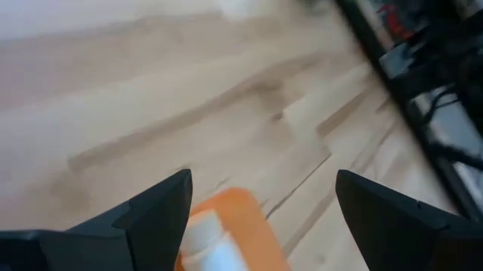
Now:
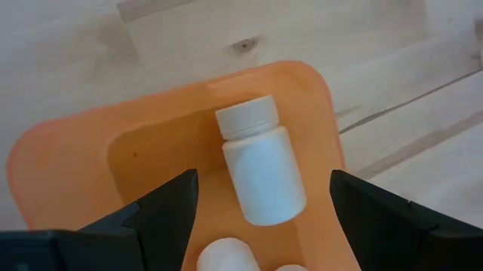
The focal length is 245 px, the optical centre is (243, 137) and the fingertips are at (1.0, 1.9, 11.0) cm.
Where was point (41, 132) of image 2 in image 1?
out of view
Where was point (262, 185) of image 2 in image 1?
out of view
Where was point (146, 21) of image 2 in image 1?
[94, 169]
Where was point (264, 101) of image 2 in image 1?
[211, 217]
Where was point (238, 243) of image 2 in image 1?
out of view
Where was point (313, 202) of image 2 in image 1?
out of view
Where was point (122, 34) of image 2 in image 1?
[74, 183]
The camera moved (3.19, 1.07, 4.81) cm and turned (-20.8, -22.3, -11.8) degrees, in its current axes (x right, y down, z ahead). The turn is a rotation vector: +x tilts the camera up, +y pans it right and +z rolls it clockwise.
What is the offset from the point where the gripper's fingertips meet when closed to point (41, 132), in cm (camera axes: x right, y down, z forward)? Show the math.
Same point in image 1: out of view, so can't triangulate
Depth by eye ≈ 14.5 cm
Right of the camera = (x − centre x) × depth / focal length = (41 − 243) × 14.5 / 245 = -12.0 cm
Down from the camera = (y − centre y) × depth / focal length = (132 − 137) × 14.5 / 245 = -0.3 cm
From the fingertips = (right, down, depth) − fingertips = (-12.0, -0.3, 14.5) − (1.0, 1.9, 11.0) = (-13.0, -2.2, 3.5) cm
Between the fingers? no
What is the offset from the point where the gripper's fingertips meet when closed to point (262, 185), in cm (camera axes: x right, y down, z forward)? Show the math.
Same point in image 1: out of view, so can't triangulate
Depth by eye ≈ 13.3 cm
Right of the camera = (x − centre x) × depth / focal length = (262 − 243) × 13.3 / 245 = 1.0 cm
Down from the camera = (y − centre y) × depth / focal length = (185 − 137) × 13.3 / 245 = 2.6 cm
From the fingertips = (right, down, depth) − fingertips = (1.0, 2.6, 13.3) − (1.0, 1.9, 11.0) = (0.0, 0.7, 2.3) cm
Between the fingers? no
